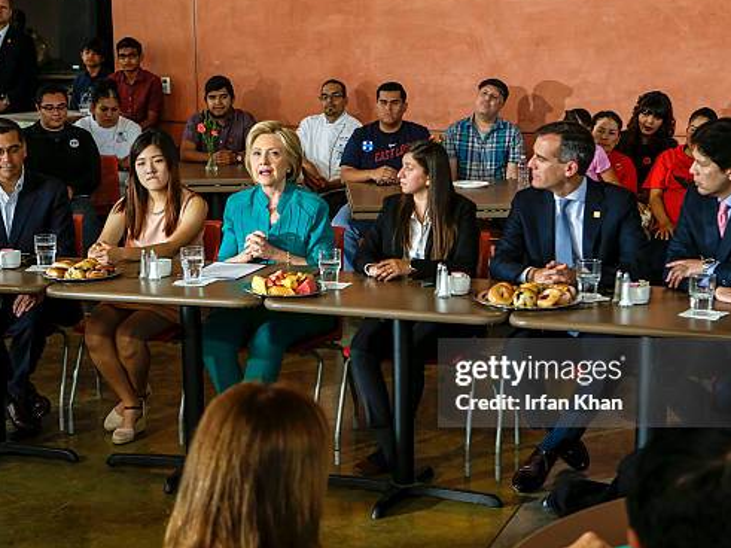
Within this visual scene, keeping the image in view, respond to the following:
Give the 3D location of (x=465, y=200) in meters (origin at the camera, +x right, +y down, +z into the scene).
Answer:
(0.41, -0.30, 5.35)

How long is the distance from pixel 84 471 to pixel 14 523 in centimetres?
57

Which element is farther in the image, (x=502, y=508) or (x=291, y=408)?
(x=502, y=508)

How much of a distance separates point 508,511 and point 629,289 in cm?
97

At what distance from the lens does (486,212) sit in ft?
22.9

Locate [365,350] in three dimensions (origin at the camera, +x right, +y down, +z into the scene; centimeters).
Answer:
(0, 30, 516)

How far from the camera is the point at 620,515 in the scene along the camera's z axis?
8.28 feet

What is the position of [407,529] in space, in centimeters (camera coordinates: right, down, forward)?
(15, 92, 471)

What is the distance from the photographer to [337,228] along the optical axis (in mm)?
5954

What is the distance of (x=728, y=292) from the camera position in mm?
4521

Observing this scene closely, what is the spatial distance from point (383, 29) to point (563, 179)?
437 cm

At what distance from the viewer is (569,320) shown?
429cm

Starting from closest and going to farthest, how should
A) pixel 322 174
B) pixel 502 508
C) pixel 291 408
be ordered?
pixel 291 408 → pixel 502 508 → pixel 322 174

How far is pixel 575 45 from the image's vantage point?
8.66 meters

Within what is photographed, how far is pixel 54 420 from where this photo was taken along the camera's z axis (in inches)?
237

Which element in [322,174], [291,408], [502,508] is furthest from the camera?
[322,174]

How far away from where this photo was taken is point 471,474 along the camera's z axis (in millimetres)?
5233

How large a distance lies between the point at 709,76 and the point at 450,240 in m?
3.73

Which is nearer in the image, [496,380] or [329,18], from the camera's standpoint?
[496,380]

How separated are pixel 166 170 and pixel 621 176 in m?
2.93

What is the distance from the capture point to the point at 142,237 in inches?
229

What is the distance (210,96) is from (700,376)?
16.2 ft

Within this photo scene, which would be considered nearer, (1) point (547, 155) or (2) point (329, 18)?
(1) point (547, 155)
